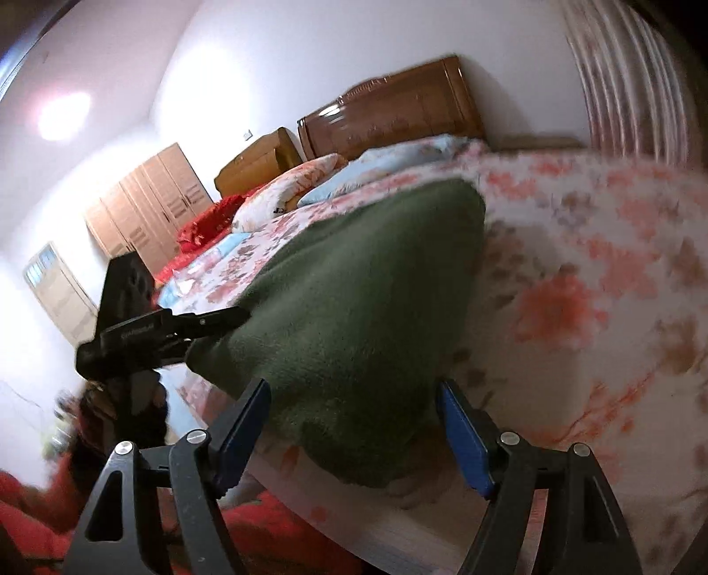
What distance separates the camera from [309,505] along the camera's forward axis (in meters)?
0.132

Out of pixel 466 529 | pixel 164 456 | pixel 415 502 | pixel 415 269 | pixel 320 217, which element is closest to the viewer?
pixel 164 456

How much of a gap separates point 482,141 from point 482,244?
60.26 inches

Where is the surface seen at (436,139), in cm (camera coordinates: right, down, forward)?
(45.6, -92.6, 122.9)

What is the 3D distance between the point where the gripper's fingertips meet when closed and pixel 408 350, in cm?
3.0

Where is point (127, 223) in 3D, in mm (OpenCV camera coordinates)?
(-3231, -1221, 2747)

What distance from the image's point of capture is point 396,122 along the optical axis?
1.501 metres

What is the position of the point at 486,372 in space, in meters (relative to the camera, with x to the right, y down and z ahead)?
(0.080, 0.038, 0.147)

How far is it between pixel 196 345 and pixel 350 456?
17.2 cm

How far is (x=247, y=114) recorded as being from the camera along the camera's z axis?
7.153 feet

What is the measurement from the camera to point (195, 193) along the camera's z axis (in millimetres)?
3456

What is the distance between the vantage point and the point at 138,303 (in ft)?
0.643

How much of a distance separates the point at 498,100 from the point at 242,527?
1989 mm

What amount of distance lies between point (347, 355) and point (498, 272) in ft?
0.506

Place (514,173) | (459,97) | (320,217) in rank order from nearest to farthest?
(514,173) → (320,217) → (459,97)

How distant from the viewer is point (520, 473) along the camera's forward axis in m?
0.054

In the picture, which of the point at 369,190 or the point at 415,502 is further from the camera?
the point at 369,190

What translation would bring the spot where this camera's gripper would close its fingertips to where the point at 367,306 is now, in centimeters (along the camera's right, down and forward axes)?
(0.6, -3.8, 0.5)

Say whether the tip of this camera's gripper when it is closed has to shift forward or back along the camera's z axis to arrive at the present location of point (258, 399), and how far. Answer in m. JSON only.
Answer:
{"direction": "back", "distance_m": 0.029}

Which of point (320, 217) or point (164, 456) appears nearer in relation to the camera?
point (164, 456)

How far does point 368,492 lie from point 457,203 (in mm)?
207

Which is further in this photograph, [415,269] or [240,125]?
[240,125]

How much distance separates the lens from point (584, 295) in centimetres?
14.2

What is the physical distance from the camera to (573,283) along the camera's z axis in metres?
0.153

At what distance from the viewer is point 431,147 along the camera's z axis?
1.073 metres

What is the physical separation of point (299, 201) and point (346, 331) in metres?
1.164

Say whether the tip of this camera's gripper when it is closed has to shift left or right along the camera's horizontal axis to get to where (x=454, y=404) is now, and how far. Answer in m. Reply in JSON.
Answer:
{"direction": "right", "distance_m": 0.037}
